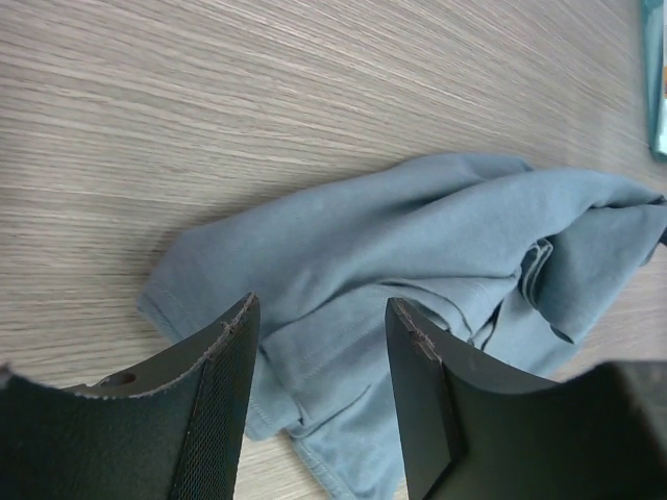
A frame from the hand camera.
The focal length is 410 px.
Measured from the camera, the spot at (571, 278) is 28.0 cm away.
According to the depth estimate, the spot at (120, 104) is 16.7 cm from the camera.
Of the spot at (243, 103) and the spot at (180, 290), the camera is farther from the spot at (243, 103).
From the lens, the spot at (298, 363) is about 18.5 cm away.
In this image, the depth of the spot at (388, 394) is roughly 22.9 cm.
